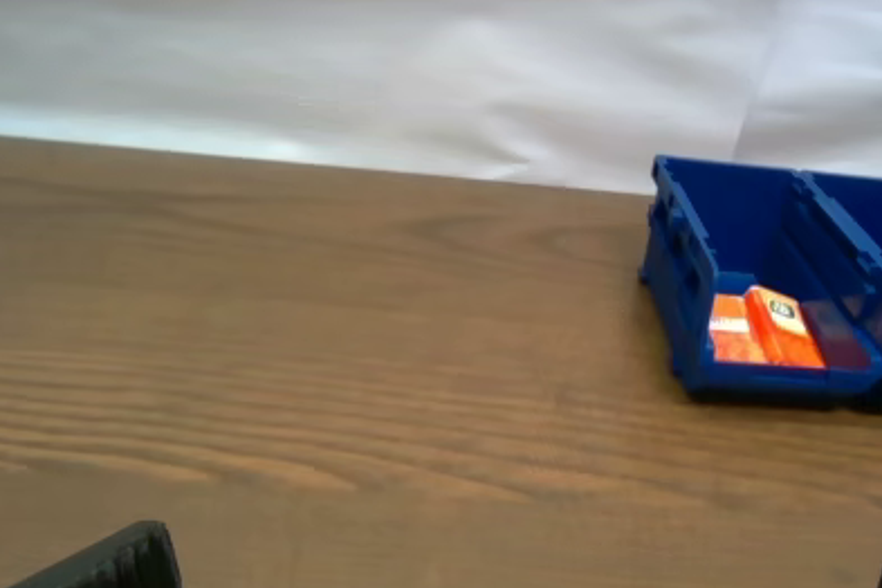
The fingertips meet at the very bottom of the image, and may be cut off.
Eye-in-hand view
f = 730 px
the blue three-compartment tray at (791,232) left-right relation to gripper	Right.
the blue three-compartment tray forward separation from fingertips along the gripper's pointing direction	37.3cm.
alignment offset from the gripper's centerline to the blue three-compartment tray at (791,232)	Right: 15.2cm and down: 9.1cm.
